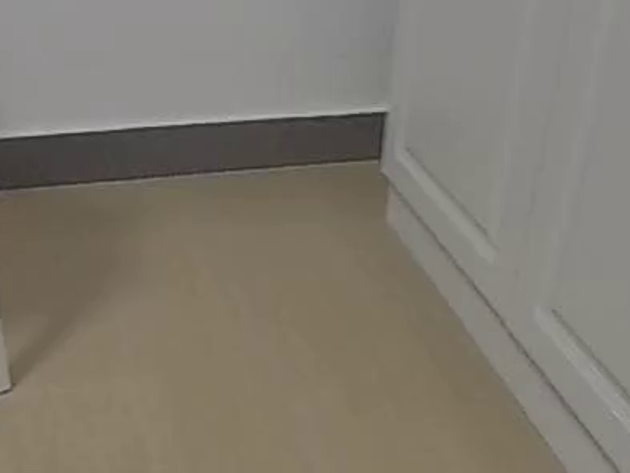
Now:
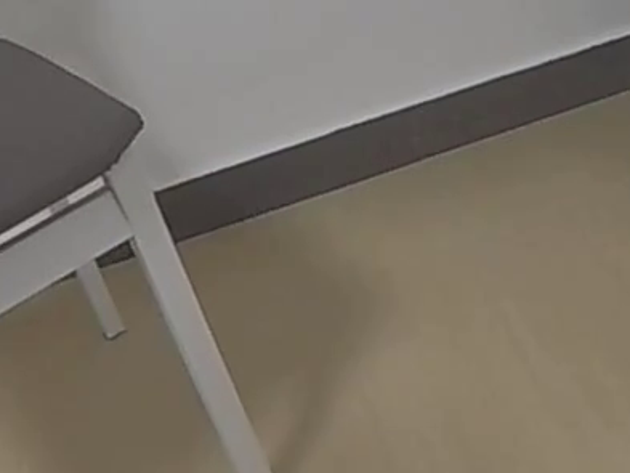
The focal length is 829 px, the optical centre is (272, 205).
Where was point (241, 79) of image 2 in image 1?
[61, 61]
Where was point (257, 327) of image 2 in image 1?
[23, 266]
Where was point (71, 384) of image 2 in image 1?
out of view
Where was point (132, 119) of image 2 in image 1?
out of view
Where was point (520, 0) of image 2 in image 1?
[309, 56]
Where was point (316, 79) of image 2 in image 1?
[124, 78]
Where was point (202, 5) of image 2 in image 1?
out of view
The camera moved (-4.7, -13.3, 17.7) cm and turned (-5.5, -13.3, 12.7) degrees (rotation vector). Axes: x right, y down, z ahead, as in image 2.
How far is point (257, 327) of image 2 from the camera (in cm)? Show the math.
Match in image 1: (23, 266)
Lens distortion: small
Corrected for the turn = (23, 266) rotated by (5.5, 13.3, -12.7) degrees = (232, 216)
Shift in y = 216 − 327 = -111 px
Pixels from centre = 216 − 205 = 11 px
Depth = (focal length × move down − pixels from centre × move ahead) / shift = (829 × (-13.3) − 11 × 17.7) / (-111) = (-11025.7 − 194.7) / (-111) = -11220.4 / (-111) = 101.1 cm
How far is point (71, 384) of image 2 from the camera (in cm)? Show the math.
Match in image 1: out of view, so can't triangulate
Estimated depth ≈ 101.8 cm
